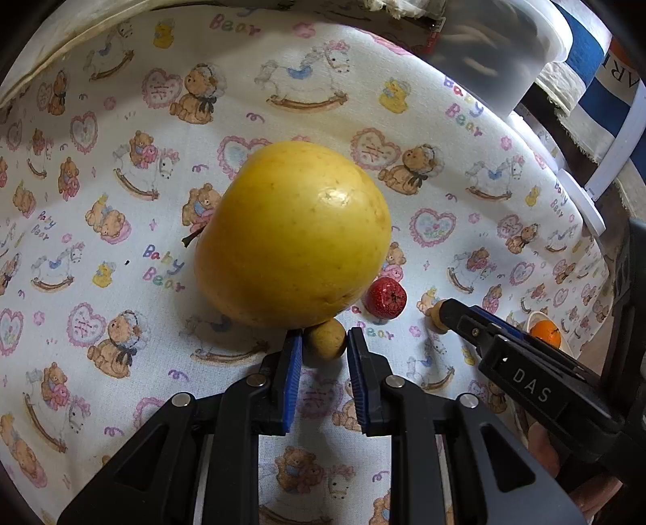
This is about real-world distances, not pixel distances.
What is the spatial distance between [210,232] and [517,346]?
13.1cm

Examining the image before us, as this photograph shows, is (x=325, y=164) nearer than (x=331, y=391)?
Yes

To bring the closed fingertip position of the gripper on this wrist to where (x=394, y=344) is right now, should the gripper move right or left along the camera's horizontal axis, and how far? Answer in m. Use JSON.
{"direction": "right", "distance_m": 0.048}

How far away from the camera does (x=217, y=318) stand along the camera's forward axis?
4.81 inches

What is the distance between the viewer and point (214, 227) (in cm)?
7.6

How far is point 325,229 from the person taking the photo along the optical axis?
0.248 ft

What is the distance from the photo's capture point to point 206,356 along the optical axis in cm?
10.7

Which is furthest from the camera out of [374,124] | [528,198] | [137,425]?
[528,198]

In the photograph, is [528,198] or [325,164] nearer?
[325,164]

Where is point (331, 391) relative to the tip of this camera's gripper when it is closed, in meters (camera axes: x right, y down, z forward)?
(0.006, 0.029, -0.012)

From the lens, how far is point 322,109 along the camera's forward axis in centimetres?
10.8

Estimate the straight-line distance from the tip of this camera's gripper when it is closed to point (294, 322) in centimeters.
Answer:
3.9

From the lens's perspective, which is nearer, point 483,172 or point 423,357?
point 483,172

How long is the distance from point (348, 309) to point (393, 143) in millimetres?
105

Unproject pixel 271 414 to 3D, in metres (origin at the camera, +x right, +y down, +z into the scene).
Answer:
(-0.015, 0.044, 0.066)

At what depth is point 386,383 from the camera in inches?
2.97

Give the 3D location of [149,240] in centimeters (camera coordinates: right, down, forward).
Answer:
(-11.1, -1.9, 13.1)

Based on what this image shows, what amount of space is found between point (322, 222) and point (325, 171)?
0.018 metres

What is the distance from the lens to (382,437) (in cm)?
10.8

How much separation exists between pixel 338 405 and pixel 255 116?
159mm

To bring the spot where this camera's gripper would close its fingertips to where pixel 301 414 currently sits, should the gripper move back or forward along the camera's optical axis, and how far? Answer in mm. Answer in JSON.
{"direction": "back", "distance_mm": 25}

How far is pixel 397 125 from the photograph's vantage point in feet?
0.367

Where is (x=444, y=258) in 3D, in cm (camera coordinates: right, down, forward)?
(9.8, -0.9, 18.0)

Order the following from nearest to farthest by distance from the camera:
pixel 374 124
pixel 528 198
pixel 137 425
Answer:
pixel 137 425, pixel 374 124, pixel 528 198

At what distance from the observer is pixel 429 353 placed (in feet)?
0.512

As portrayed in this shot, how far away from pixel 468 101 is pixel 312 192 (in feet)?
0.364

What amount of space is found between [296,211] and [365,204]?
2.5cm
